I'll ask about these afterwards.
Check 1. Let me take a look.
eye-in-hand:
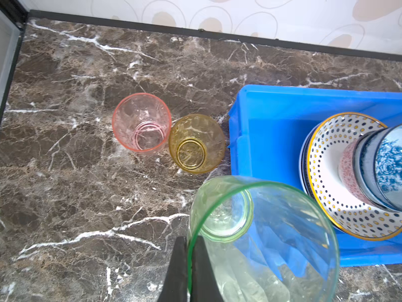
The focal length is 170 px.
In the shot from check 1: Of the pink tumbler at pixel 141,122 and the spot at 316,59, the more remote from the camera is the spot at 316,59.
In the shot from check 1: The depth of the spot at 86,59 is three hundred thirty-three millimetres.
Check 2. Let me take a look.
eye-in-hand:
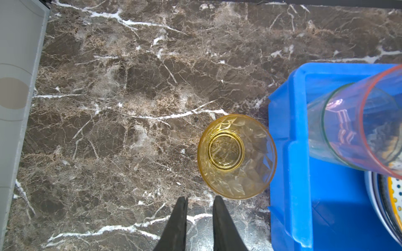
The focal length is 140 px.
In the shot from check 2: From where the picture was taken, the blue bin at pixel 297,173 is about one hundred thirty-seven millimetres away.
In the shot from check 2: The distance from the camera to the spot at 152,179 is two hundred thirty-eight millimetres.
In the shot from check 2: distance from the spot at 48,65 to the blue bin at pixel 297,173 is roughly four hundred thirty-three millimetres
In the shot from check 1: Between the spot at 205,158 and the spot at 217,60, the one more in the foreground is the spot at 205,158.
